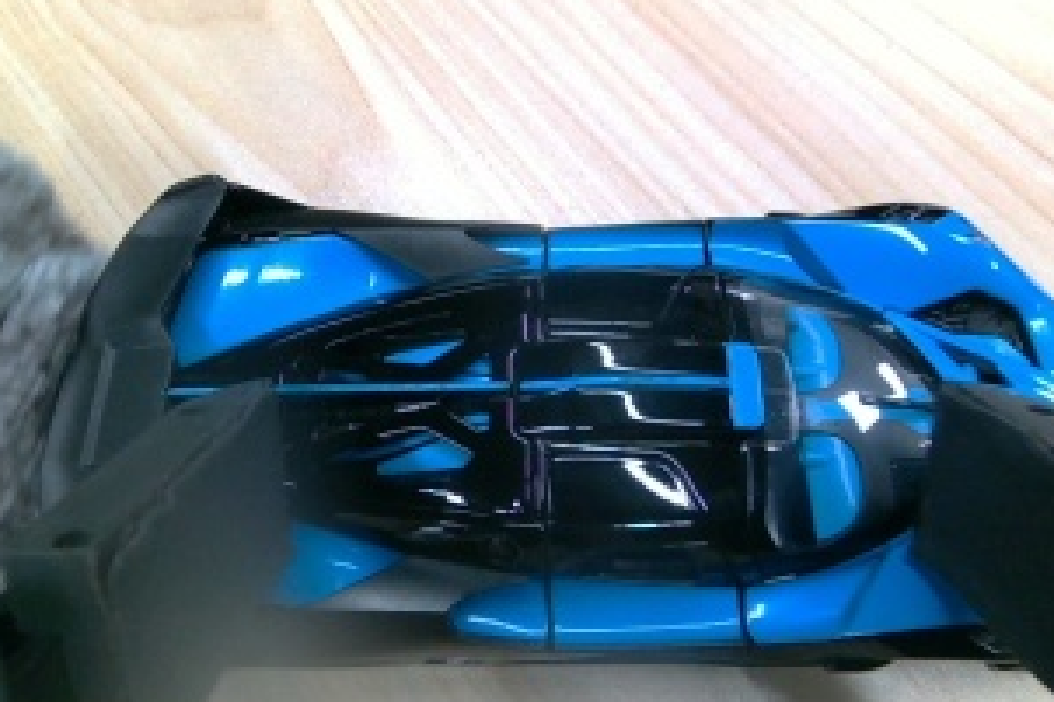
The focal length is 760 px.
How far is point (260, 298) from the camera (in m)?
0.109
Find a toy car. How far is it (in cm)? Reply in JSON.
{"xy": [609, 417], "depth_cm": 9.4}
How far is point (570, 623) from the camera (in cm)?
9.6
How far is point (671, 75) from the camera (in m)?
0.160
